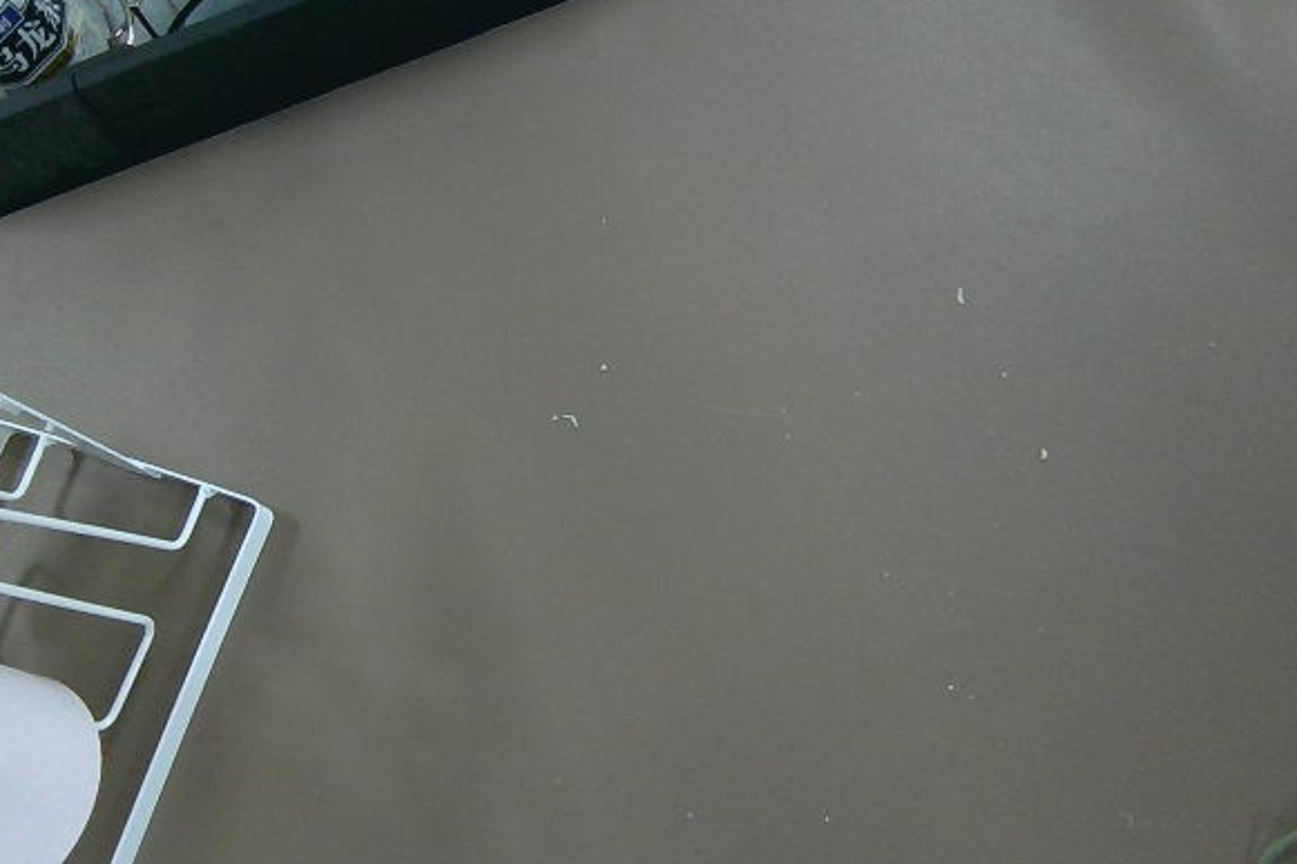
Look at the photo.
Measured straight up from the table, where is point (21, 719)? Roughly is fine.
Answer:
104 mm
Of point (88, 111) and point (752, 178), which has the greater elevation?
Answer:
Point (88, 111)
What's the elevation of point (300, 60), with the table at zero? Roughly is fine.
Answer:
21 mm
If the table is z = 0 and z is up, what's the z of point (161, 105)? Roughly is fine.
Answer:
26 mm
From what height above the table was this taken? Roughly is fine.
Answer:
395 mm
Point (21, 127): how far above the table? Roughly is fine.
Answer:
40 mm
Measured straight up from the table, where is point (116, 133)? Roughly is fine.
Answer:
20 mm
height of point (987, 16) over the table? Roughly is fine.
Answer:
0 mm
